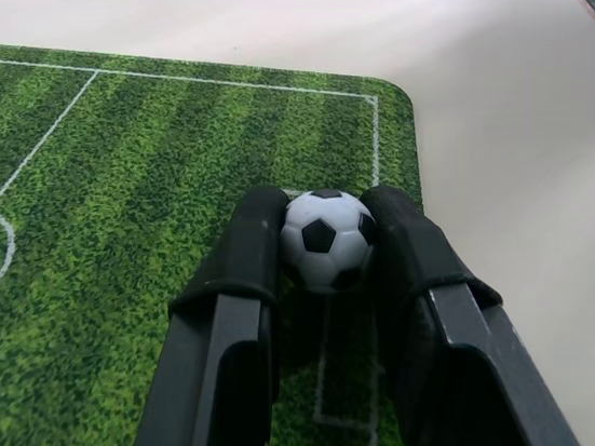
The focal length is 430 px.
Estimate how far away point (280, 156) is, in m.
0.134
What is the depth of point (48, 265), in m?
0.108
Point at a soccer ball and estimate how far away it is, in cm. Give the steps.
Location: (324, 240)
Endpoints: (328, 189), (328, 293)
Size in pixels = 293 − 189 = 104 px
True size ≈ 2.1 cm
Depth = focal length × true size ÷ size in pixels = 430 × 2.1 ÷ 104 = 8.7 cm
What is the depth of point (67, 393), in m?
0.087
